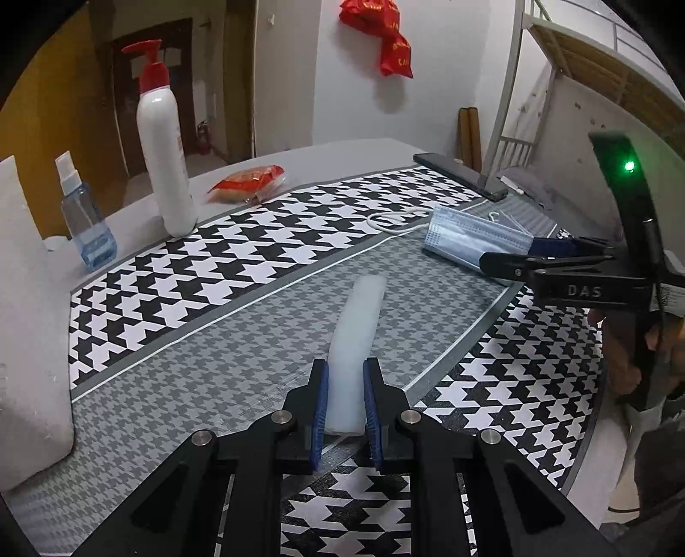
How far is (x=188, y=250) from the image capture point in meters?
0.204

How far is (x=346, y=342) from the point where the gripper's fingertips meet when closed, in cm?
1.5

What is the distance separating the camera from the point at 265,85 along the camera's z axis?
1.224 metres

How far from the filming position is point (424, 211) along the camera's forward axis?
0.275 meters

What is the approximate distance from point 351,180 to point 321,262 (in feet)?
0.561

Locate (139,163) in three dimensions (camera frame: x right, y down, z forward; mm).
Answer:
(-2639, -1738, 2286)

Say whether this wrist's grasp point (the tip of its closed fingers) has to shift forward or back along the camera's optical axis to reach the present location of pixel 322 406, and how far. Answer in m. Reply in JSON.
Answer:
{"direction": "back", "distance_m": 0.037}

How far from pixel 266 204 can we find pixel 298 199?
3.4 cm

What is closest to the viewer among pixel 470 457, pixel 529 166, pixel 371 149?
pixel 470 457

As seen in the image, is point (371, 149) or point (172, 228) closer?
point (172, 228)

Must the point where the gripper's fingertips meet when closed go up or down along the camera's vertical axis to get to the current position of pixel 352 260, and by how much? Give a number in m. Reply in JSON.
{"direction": "up", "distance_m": 0.064}

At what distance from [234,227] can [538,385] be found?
11.12 inches

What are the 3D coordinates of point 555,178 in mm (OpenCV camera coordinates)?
(1622, -921, 1387)

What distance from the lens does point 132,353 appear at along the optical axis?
132 millimetres

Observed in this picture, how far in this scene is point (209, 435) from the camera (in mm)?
67

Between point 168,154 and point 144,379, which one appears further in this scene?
point 168,154

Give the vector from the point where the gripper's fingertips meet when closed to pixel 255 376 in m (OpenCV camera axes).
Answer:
(-0.049, 0.008, 0.004)

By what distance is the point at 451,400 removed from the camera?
0.132 metres

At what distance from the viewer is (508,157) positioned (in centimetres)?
120.8

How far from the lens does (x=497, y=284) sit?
20.2 cm

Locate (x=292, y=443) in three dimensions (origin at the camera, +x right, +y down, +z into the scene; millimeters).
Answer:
(-16, 44, 71)

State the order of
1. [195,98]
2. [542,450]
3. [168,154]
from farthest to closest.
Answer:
[195,98] → [168,154] → [542,450]

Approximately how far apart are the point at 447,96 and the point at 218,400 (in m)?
2.180

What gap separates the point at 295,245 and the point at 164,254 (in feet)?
0.410

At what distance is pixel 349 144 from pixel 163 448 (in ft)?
1.715

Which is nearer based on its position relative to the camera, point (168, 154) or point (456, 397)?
point (456, 397)

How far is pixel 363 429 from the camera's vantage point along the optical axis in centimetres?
11.4
